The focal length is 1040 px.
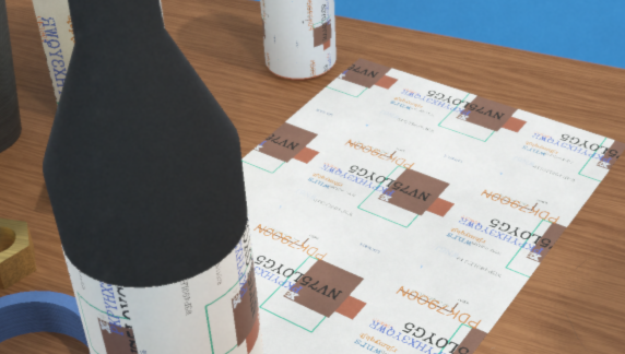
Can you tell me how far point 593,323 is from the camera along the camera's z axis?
0.571 m

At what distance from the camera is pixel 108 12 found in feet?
1.134

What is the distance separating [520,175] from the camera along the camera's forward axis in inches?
26.49

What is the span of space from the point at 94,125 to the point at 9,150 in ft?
1.246

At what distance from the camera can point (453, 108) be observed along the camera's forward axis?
0.734m

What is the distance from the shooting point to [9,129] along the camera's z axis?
71.5cm

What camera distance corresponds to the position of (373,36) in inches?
32.06

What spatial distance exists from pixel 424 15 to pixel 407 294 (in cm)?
161.0

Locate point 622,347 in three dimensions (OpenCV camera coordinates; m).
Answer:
(0.164, 0.091, 0.556)

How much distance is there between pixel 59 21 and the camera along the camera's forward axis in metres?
0.694

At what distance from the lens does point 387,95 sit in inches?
29.53

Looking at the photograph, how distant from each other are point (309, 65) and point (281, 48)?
0.024 meters

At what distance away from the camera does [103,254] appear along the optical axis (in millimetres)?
386

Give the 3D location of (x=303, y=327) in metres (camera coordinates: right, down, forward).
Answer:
(-0.005, 0.083, 0.578)

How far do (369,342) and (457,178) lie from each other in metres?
0.152

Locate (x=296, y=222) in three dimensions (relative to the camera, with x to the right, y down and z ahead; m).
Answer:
(-0.010, 0.028, 0.647)
